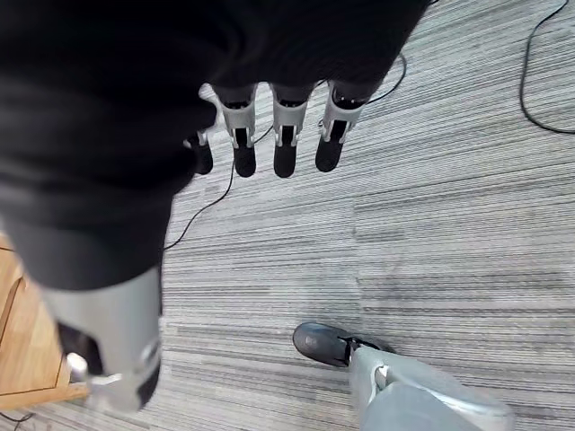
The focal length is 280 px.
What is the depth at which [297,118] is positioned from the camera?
0.15 metres

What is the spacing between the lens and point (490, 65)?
0.57 m

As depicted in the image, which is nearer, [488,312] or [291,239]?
[488,312]

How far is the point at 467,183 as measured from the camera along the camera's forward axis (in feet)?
1.73

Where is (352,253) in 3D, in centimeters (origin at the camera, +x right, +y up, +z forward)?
(14.7, -4.5, 57.6)

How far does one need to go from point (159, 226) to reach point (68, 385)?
955 mm

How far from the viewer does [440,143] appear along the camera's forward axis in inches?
22.36

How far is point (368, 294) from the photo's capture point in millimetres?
541

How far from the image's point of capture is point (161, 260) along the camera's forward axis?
7.3 cm

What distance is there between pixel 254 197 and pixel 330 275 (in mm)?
287

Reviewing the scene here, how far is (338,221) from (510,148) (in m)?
0.34

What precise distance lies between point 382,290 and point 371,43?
0.52 m

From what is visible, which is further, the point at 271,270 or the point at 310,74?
the point at 271,270

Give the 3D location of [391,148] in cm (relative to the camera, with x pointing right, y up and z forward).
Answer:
(23.7, 17.9, 60.7)

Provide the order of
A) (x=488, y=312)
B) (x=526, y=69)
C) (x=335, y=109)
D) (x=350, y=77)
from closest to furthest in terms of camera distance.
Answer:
(x=350, y=77) < (x=335, y=109) < (x=488, y=312) < (x=526, y=69)

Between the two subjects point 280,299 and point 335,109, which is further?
point 280,299

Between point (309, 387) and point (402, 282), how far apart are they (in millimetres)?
268

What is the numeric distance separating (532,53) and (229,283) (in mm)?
794

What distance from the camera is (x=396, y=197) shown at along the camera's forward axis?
0.57 metres

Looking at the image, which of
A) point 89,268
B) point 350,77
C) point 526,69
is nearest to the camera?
point 89,268

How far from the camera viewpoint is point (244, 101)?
0.472ft

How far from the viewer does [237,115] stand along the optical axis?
5.99 inches

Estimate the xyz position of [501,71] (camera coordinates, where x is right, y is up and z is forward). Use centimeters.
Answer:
(44.2, 32.1, 56.2)
